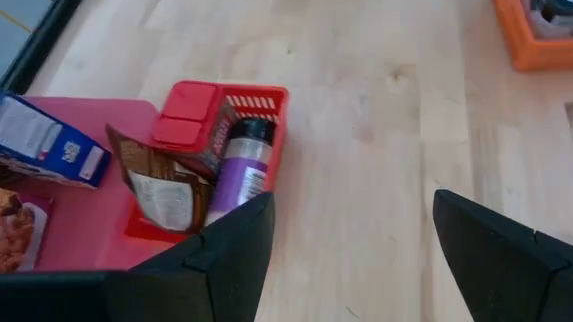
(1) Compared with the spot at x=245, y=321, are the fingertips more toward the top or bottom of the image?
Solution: Top
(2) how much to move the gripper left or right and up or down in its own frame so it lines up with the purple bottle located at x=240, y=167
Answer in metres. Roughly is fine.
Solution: 0.08 metres left, then 0.06 metres down
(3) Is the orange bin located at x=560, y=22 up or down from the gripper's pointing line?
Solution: Up
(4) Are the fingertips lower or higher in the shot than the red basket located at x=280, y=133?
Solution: Lower
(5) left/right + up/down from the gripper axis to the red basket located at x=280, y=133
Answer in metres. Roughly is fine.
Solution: 0.05 metres left, then 0.03 metres down
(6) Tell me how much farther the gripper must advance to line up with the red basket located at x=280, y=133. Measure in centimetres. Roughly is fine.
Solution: 17 centimetres
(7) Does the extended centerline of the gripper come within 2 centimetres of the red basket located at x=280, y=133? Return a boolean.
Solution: False
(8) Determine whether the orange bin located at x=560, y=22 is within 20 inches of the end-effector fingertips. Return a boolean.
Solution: True
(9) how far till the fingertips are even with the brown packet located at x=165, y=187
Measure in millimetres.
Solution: 125 millimetres
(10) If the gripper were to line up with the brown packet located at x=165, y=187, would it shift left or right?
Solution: Left
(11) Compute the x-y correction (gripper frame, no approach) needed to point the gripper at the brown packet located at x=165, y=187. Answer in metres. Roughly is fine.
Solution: 0.13 metres left, then 0.06 metres down
